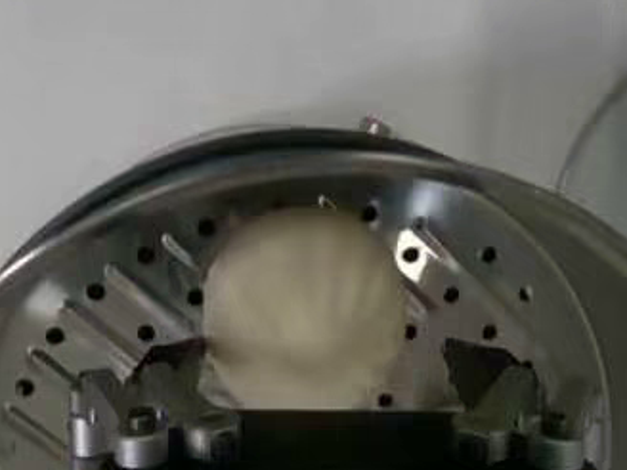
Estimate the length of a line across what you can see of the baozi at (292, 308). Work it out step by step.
True size ~ 7.2 cm
Endpoints: (204, 305), (408, 312)
Size in the image = sqrt((408 - 204)**2 + (312 - 305)**2) = 204 px
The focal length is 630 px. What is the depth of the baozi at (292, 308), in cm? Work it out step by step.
Depth = focal length * true size / size in the image = 630 * 7.2 / 204 = 22.2 cm
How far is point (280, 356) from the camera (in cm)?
20.5
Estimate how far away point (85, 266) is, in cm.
22.7
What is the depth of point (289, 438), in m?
0.153
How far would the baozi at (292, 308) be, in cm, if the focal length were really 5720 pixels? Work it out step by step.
Depth = focal length * true size / size in the image = 5720 * 7.2 / 204 = 201.9 cm
